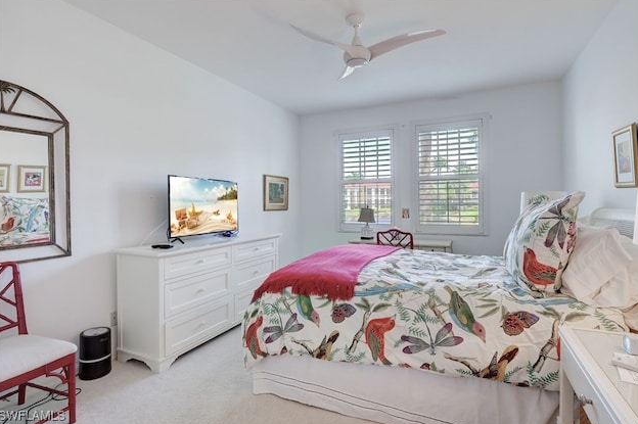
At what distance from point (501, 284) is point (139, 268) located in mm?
2452

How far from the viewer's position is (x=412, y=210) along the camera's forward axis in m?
4.56

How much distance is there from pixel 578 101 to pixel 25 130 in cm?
462

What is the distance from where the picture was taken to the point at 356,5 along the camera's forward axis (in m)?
2.30

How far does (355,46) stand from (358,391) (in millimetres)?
2305

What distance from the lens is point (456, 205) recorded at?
4.34 m

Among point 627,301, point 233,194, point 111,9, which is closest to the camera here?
point 627,301

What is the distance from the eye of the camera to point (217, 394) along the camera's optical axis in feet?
6.91

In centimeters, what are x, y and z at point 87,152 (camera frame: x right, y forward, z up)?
(-172, 245, 44)

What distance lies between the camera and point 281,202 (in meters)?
4.80

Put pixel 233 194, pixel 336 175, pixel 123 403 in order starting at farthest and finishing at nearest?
pixel 336 175
pixel 233 194
pixel 123 403

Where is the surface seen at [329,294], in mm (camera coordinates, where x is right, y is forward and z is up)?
(64, 1915, -484)

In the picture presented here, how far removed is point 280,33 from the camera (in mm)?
2692

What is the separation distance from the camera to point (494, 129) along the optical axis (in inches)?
161

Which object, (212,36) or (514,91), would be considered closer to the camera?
(212,36)

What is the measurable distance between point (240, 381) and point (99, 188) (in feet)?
5.88

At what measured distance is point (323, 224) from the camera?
5.15m

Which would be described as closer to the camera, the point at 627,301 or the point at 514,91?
the point at 627,301

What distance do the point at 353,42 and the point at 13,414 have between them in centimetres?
321

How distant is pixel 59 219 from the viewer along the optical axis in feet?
7.49

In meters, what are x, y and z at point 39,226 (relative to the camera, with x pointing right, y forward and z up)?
(-1.84, 2.17, -0.09)

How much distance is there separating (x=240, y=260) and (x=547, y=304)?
2471 millimetres

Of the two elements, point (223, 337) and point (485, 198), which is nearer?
point (223, 337)
